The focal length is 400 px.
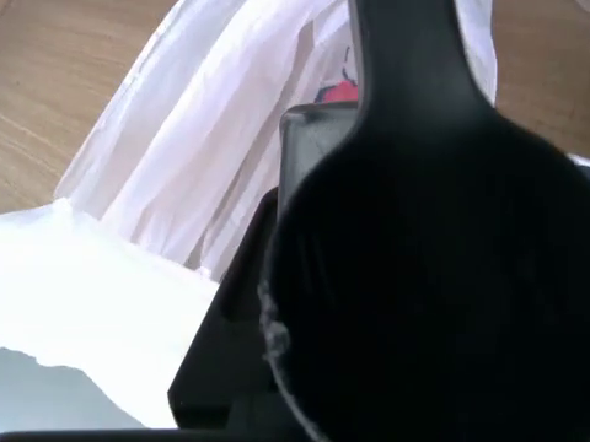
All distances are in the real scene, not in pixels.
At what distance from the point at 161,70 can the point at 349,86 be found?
0.432ft

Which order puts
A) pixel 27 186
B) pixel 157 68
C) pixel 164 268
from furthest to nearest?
pixel 27 186 → pixel 157 68 → pixel 164 268

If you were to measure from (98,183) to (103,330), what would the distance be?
110mm

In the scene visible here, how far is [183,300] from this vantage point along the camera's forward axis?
17.9cm

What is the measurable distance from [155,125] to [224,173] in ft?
0.18

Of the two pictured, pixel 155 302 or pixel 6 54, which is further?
pixel 6 54

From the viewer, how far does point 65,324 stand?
198 millimetres

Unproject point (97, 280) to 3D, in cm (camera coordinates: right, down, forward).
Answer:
(-8.9, 2.7, 18.7)

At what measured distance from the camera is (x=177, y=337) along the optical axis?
185mm

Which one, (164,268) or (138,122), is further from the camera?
(138,122)

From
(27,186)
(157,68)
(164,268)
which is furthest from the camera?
(27,186)

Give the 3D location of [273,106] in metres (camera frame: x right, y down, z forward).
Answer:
(-0.015, -0.086, 0.296)

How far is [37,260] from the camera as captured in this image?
0.640 ft

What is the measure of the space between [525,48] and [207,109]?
0.22 metres

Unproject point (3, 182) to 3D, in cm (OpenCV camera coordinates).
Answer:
(-29.3, -3.9, 41.6)

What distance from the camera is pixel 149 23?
0.41 metres

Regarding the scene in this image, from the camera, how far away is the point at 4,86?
45.4 cm

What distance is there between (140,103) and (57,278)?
0.402ft

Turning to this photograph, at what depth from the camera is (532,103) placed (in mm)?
254

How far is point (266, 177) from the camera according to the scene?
0.30 metres

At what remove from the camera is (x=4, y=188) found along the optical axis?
0.41 m

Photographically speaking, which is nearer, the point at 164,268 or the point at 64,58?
the point at 164,268

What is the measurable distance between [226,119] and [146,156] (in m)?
0.06
